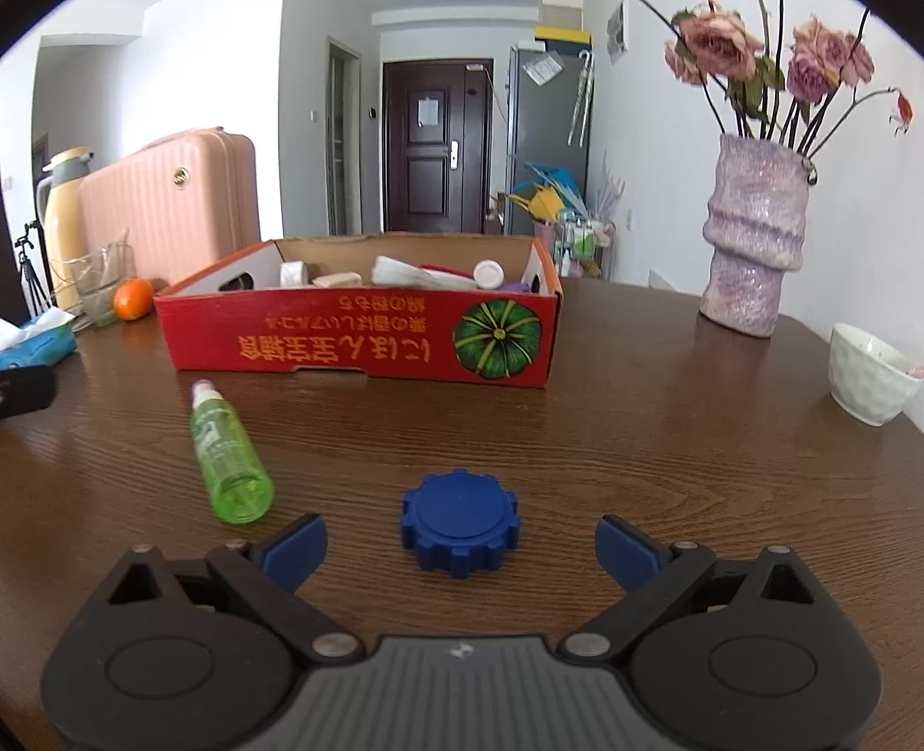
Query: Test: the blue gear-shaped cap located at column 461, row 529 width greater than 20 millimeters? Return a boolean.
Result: true
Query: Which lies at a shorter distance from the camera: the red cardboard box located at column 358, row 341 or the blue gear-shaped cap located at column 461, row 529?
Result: the blue gear-shaped cap
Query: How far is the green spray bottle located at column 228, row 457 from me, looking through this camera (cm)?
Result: 18.8 centimeters
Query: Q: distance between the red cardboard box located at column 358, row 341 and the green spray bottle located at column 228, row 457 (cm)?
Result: 13.7 centimeters
